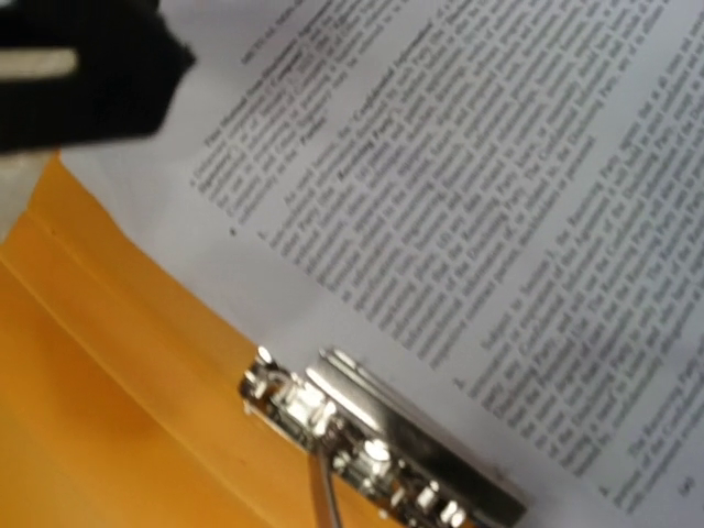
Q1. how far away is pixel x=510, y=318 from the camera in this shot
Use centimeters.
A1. 14.5 centimeters.

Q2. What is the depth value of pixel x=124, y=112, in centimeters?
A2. 7.5 centimeters.

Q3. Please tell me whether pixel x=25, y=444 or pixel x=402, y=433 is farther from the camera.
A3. Pixel x=25, y=444.

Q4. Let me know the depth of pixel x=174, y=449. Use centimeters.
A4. 16.4 centimeters.

